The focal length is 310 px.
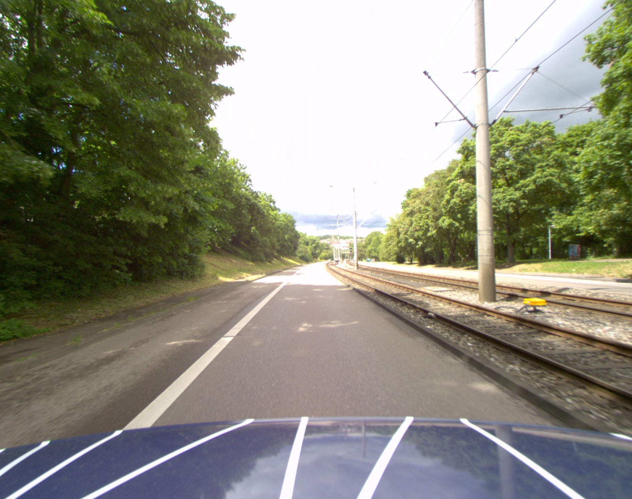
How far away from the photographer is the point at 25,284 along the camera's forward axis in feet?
24.1

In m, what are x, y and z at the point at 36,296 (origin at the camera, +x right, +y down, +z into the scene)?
(-7.66, 1.30, 8.14)

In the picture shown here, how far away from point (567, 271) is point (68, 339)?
2620 centimetres

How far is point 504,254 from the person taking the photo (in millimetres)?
67634

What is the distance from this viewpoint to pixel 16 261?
6515mm

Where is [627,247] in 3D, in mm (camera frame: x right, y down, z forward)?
(28648, -83, 29711)

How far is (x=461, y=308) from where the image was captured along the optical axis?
9.52m

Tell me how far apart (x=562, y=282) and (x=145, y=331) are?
18.9m

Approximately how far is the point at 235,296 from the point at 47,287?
7220 mm

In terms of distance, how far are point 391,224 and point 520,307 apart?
54.2 metres

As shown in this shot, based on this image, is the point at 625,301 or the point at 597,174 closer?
the point at 625,301

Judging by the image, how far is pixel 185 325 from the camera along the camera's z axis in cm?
846

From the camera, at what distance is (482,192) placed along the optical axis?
9.80 m

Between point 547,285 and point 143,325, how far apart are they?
1686 centimetres

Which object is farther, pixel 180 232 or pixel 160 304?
pixel 180 232

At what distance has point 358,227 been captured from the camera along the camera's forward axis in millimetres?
39836

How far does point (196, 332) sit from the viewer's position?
293 inches

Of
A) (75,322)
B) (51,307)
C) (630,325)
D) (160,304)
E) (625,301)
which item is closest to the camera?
(630,325)

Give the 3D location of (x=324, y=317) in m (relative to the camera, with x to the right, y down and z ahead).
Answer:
(0.21, 1.97, 8.85)

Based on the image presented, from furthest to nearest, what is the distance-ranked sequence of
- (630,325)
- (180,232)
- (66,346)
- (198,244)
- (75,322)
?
(198,244) → (180,232) → (75,322) → (630,325) → (66,346)

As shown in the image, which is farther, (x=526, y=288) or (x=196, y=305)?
(x=526, y=288)

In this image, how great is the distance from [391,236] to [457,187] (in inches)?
1050

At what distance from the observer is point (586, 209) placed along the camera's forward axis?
36.6m
